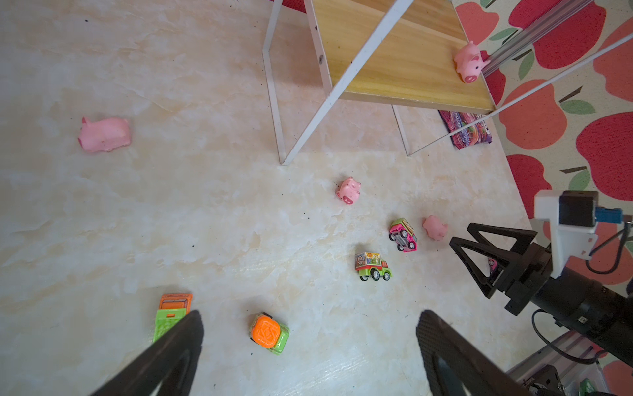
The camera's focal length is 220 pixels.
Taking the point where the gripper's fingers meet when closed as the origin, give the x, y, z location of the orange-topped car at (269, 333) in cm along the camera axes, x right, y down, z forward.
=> (-4.6, 9.3, 14.9)
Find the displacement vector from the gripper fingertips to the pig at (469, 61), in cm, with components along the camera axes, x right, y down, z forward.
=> (21.4, -21.7, 20.5)
